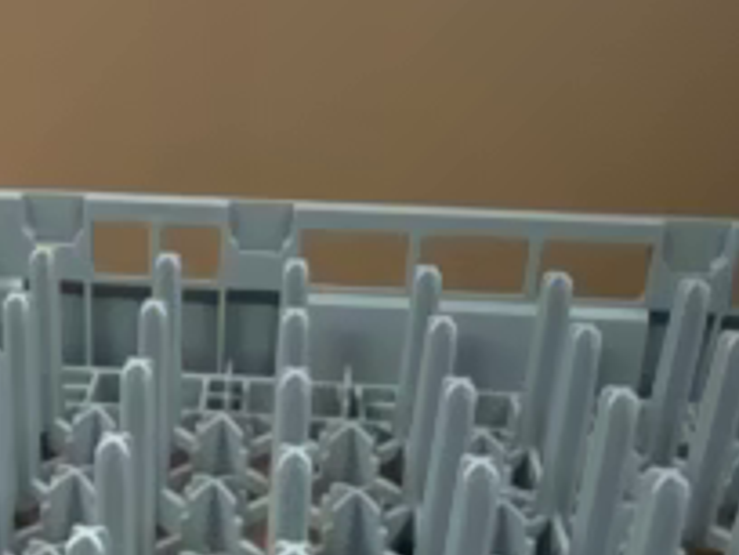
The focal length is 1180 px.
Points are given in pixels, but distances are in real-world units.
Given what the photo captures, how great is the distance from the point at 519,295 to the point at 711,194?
15.2 cm

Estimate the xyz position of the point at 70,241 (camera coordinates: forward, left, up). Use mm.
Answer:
(508, 132, 16)

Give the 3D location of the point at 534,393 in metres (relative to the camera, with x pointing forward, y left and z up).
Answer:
(0.504, -0.065, -0.049)

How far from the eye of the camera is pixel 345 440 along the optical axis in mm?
483

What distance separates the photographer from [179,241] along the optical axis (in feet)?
1.752

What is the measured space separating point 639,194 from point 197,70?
9.00 inches

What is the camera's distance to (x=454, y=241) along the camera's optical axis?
0.562m

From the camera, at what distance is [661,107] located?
2.016 ft

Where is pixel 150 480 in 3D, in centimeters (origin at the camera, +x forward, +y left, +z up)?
(43.1, 8.2, -7.6)

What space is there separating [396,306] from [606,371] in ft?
0.302

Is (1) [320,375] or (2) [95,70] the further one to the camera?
(2) [95,70]

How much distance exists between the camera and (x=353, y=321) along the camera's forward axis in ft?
1.698

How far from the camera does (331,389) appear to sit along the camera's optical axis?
1.685 ft

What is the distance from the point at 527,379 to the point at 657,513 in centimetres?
15.5

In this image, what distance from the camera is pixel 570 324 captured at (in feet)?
1.674

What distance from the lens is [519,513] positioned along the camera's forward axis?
46.9 cm

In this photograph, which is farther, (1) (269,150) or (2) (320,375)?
(1) (269,150)

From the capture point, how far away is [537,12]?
0.596m

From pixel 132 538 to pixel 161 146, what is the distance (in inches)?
10.13

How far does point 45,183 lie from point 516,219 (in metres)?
0.247
